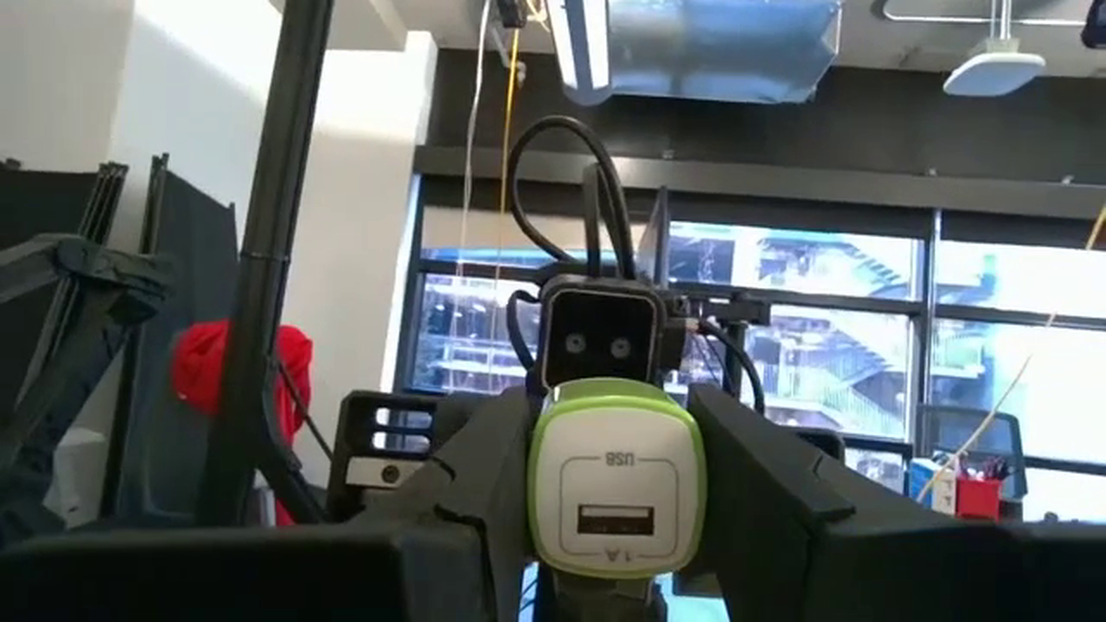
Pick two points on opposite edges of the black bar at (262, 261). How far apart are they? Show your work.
True span ~ 4.0 cm
Opposite edges: (241, 258), (286, 265)
Apparent span = sqrt((286 - 241)**2 + (265 - 258)**2) = 46 px
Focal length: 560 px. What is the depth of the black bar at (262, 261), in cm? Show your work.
Depth = focal length * true span / apparent span = 560 * 4.0 / 46 = 48.7 cm
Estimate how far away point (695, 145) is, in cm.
327.4
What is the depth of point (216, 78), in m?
2.631
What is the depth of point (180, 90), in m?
2.459
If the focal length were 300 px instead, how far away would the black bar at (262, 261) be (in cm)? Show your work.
Depth = focal length * true span / apparent span = 300 * 4.0 / 46 = 26.1 cm
